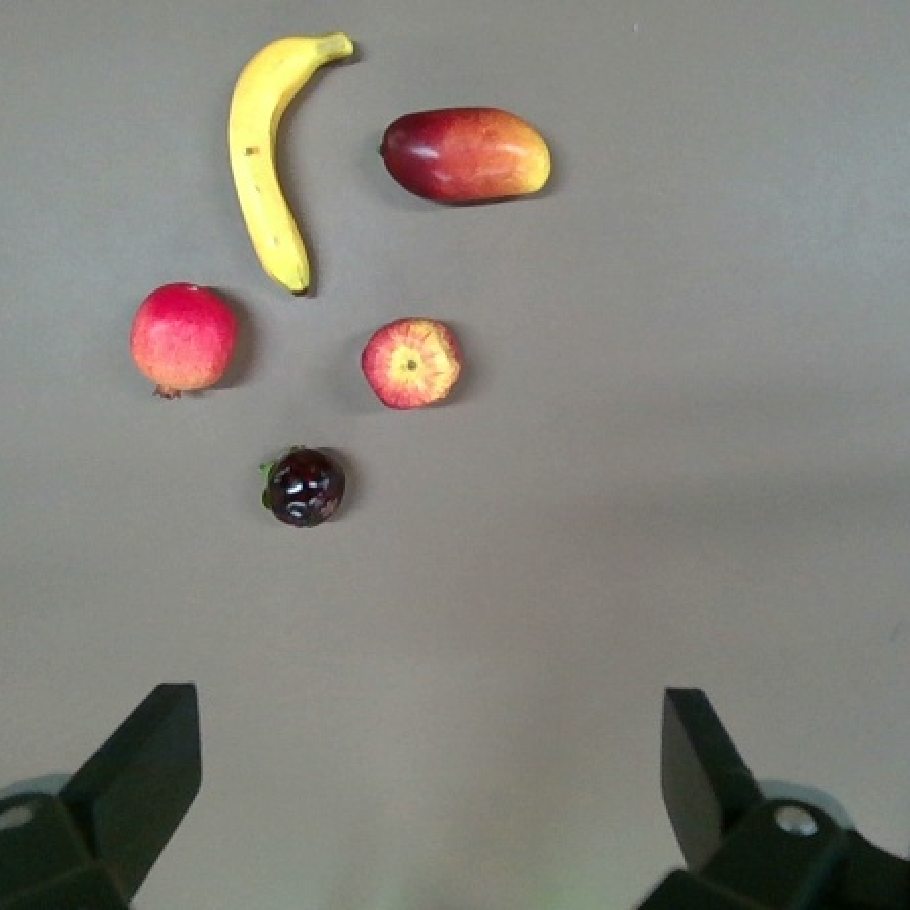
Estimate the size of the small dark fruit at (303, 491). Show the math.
Real span: about 6.1 cm
Edge pixels: (303, 447), (303, 527)
Apparent span = 527 - 447 = 80 px
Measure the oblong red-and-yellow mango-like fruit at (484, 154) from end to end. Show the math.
Real span: about 12.0 cm
Edge pixels: (382, 154), (549, 154)
Apparent span = 549 - 382 = 167 px
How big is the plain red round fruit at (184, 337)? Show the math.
Real span: about 7.8 cm
Edge pixels: (154, 290), (213, 382)
Apparent span = sqrt((213 - 154)^2 + (382 - 290)^2) = 109 px
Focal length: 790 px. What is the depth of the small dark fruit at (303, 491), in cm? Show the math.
Depth = focal length * real span / apparent span = 790 * 6.1 / 80 = 60.2 cm
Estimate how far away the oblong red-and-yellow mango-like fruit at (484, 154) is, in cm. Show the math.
Depth = focal length * real span / apparent span = 790 * 12.0 / 167 = 56.8 cm
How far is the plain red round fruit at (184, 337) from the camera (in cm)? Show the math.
Depth = focal length * real span / apparent span = 790 * 7.8 / 109 = 56.5 cm
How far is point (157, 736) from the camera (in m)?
0.130
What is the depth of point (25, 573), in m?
0.661
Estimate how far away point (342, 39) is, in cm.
57.7
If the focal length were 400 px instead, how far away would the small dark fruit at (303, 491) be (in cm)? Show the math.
Depth = focal length * real span / apparent span = 400 * 6.1 / 80 = 30.5 cm
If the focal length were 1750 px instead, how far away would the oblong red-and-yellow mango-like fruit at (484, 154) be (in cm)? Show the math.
Depth = focal length * real span / apparent span = 1750 * 12.0 / 167 = 125.7 cm
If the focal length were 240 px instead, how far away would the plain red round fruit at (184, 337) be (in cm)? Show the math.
Depth = focal length * real span / apparent span = 240 * 7.8 / 109 = 17.2 cm
